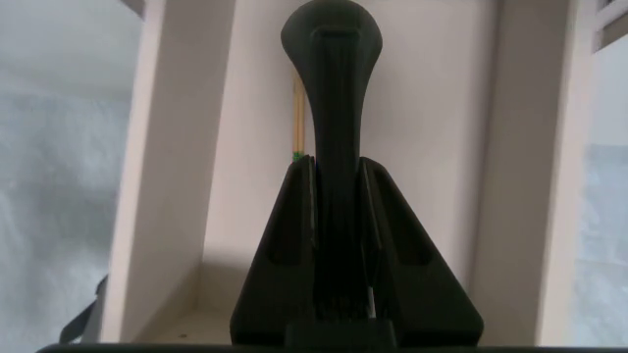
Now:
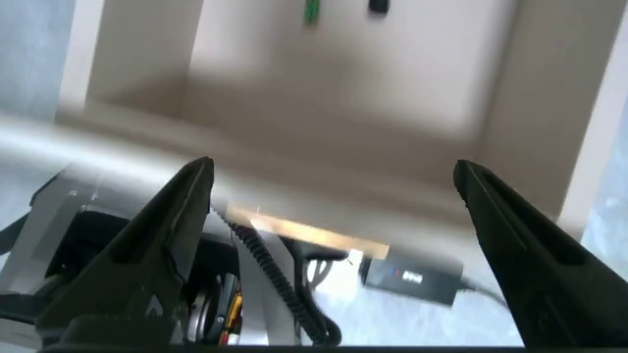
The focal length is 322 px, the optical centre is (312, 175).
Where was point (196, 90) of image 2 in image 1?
[208, 271]
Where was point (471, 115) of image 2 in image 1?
[460, 274]
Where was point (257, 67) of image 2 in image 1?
[257, 245]
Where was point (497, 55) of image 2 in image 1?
[476, 217]
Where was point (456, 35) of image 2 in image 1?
[435, 195]
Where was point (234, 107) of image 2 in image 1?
[241, 283]
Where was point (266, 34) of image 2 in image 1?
[262, 215]
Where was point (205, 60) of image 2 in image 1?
[213, 244]
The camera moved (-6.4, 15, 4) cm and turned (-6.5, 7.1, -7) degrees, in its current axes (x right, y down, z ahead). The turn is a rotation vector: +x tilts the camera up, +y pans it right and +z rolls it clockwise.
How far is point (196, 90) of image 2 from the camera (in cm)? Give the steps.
Match in image 1: (208, 271)
Lens distortion: small
Without the rotation = (208, 271) rotated by (6.5, -7.1, 7) degrees = (156, 220)
Shift in y = 220 - 90 = 130 px
Pixels from centre = 220 - 175 = 45 px
Depth = (focal length * move down - pixels from centre * move ahead) / shift = (322 * 15 - 45 * 4) / 130 = (4830 - 180) / 130 = 4650 / 130 = 35.8 cm
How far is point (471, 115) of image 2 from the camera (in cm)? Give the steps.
Match in image 1: (460, 274)
Lens distortion: small
Without the rotation = (460, 274) rotated by (6.5, -7.1, 7) degrees = (401, 245)
Shift in y = 245 - 115 = 130 px
Pixels from centre = 245 - 175 = 70 px
Depth = (focal length * move down - pixels from centre * move ahead) / shift = (322 * 15 - 70 * 4) / 130 = (4830 - 280) / 130 = 4550 / 130 = 35.0 cm
